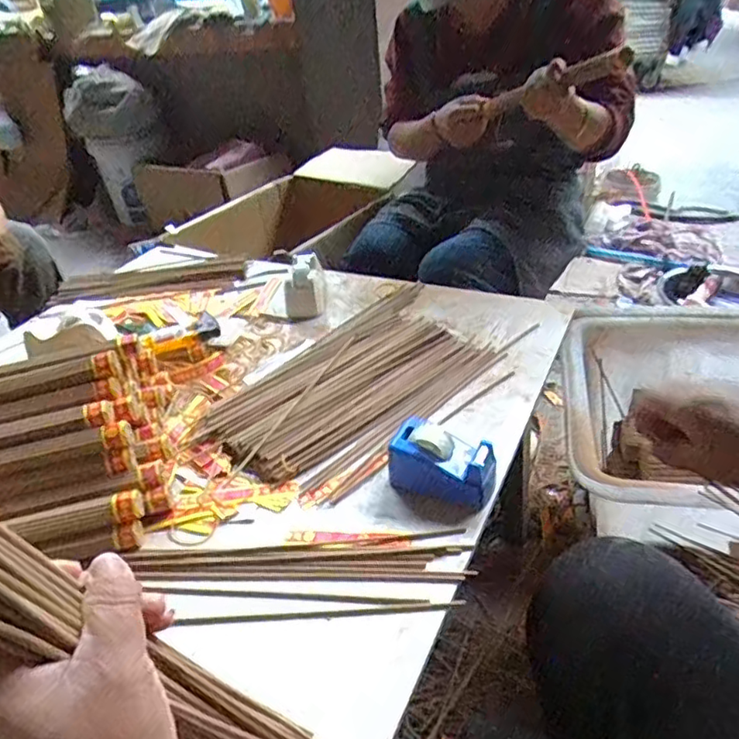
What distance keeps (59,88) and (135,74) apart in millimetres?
480

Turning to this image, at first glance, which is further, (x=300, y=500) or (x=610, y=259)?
(x=610, y=259)

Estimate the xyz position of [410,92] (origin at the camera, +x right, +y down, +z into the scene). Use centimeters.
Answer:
(8.3, -56.3, 123.3)

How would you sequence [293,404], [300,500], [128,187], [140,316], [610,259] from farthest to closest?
[128,187] > [610,259] > [140,316] > [293,404] > [300,500]

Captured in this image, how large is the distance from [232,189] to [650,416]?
184.2 centimetres

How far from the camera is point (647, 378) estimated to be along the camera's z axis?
1037 mm

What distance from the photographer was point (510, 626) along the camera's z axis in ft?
2.993

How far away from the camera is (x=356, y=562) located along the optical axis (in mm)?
534

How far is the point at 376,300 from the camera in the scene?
2.996ft

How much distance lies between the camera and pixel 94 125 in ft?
7.418

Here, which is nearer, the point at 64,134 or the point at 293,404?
the point at 293,404

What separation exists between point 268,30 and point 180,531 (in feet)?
6.783

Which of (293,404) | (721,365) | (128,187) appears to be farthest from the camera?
(128,187)

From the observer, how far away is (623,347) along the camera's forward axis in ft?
3.323

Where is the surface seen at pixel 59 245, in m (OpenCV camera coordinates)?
(-1.169, -0.469, 2.287)

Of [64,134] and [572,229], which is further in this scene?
[64,134]

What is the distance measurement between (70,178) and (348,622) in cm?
245.9

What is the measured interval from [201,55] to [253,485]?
83.95 inches

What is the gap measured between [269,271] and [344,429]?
1.429 feet

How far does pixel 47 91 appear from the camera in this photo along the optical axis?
7.949 ft

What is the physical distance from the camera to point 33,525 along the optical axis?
0.545 meters

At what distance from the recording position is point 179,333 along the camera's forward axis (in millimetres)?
801

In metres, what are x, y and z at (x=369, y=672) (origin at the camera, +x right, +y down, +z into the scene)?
(0.000, 0.228, 0.457)
